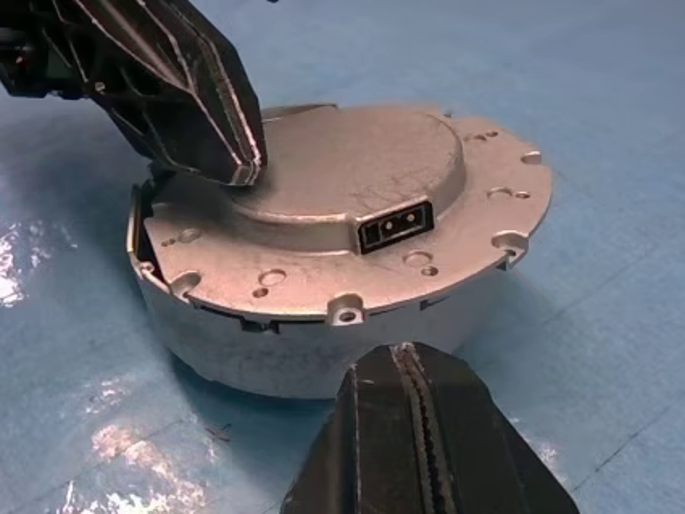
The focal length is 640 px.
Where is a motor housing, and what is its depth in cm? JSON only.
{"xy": [303, 335], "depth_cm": 12.0}
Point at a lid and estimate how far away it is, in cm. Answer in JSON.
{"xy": [336, 207], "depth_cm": 13.2}
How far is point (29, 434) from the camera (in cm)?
15.5
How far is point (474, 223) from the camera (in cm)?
13.4
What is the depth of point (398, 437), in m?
0.072
